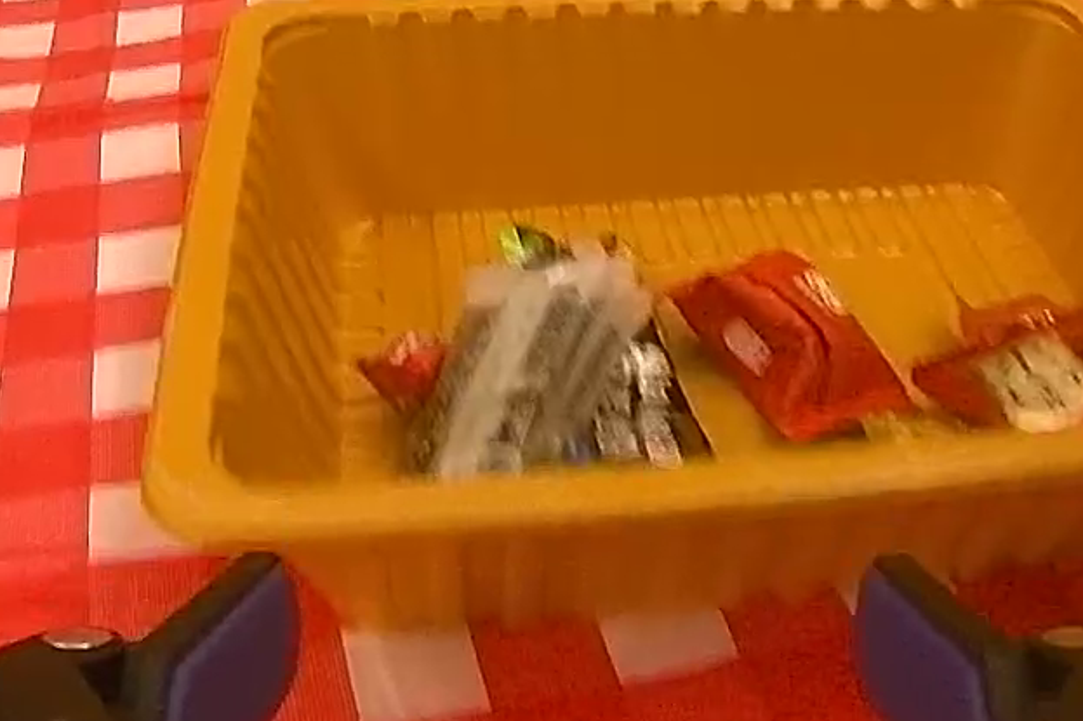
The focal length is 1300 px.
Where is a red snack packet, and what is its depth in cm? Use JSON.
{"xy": [774, 318], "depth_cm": 32.4}
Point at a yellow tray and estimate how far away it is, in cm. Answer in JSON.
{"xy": [948, 146], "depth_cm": 41.4}
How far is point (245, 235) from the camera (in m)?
0.29
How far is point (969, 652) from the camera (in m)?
0.10
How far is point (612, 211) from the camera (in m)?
0.40
